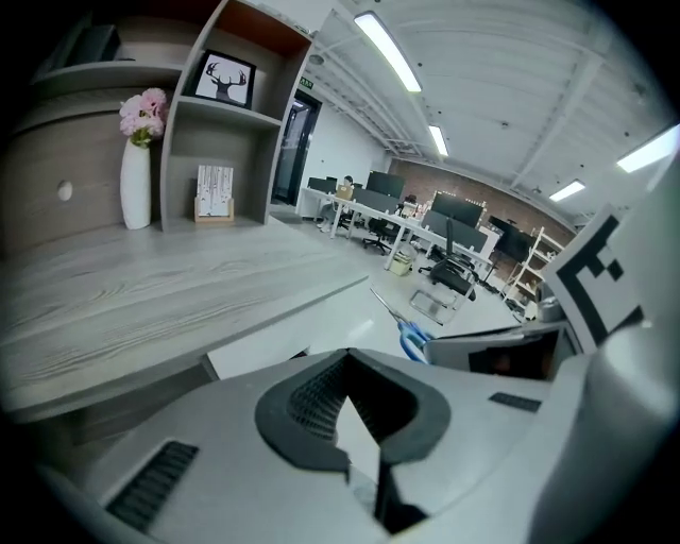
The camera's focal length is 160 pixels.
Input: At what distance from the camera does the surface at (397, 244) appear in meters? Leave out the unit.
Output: 2.19
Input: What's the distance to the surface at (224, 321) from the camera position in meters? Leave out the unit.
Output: 0.13
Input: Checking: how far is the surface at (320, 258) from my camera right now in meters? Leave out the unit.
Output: 0.32
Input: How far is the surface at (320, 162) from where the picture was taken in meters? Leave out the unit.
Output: 3.16
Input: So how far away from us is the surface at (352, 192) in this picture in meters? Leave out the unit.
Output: 2.51
